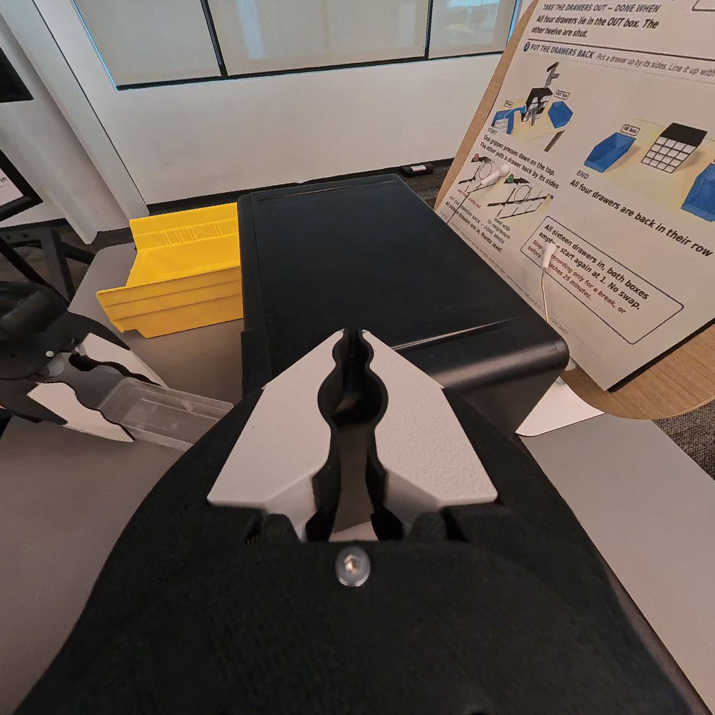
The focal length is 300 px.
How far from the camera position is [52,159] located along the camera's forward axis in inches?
77.91

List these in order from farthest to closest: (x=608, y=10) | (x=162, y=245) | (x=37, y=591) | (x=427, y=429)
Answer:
(x=162, y=245), (x=37, y=591), (x=608, y=10), (x=427, y=429)

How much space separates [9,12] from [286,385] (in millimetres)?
2898

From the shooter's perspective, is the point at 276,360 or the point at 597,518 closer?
the point at 276,360

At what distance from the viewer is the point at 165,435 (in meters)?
0.356

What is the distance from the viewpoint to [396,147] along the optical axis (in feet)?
8.854

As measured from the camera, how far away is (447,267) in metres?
0.198

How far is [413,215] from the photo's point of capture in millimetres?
247

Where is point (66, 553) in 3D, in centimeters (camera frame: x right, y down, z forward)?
(-27.7, 18.7, 28.6)

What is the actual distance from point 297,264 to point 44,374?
0.273 m

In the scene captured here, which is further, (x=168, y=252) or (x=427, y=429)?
(x=168, y=252)

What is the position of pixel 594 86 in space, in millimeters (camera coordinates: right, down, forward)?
(178, -204, 226)

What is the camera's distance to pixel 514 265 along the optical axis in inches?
11.20

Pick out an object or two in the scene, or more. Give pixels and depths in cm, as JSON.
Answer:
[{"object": "yellow bin", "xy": [181, 278], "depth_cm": 40.5}, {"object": "instruction board", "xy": [599, 193], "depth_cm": 22.3}]

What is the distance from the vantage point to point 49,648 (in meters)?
0.243

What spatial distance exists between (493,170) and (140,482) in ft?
1.650

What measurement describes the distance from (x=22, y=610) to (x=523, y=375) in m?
0.442

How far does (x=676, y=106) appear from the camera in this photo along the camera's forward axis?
0.184 m
